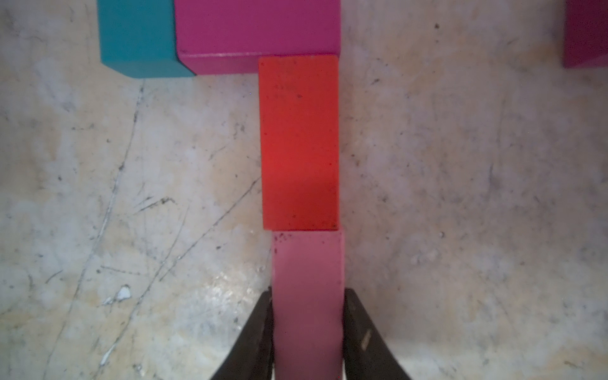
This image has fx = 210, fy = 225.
Q: Please give the horizontal and the vertical move that line up the jaws with the red block at (299, 141). Give it in mm.
A: left by 3, then up by 67
Q: To center the magenta block at (256, 30) on the gripper's axis, what sideways and vertical motion is required (mm)?
A: left by 18, then up by 101
Q: the move, not forward, that aims the claw at the pink block at (307, 296) (mm)?
A: right by 1, then up by 16
Q: Along the tool's pointing axis, how far past the tip is the red block at (299, 141) (mm)?
A: 16
